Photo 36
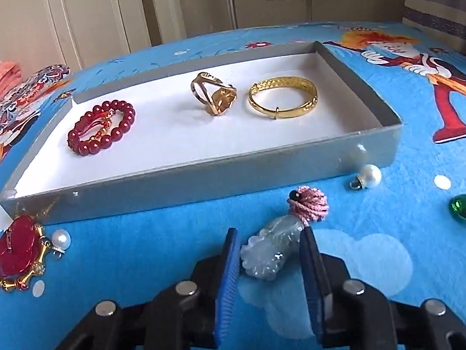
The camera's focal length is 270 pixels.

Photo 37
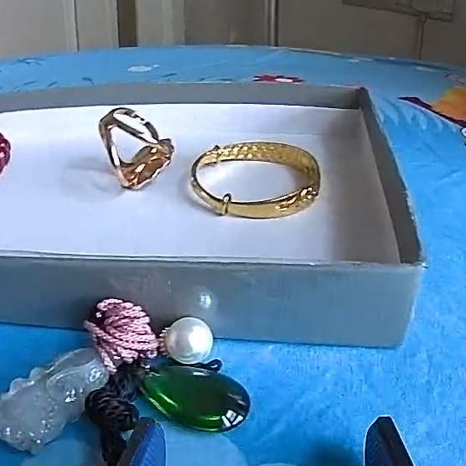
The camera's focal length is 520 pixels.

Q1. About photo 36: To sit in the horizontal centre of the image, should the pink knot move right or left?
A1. left

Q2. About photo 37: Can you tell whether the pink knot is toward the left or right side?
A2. left

